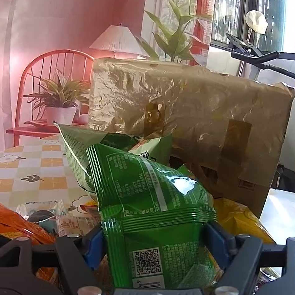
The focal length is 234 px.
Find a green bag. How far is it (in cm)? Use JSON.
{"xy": [156, 211], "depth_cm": 11.6}
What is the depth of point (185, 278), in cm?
10.9
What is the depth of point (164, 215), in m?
0.116
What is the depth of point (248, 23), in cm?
143.0
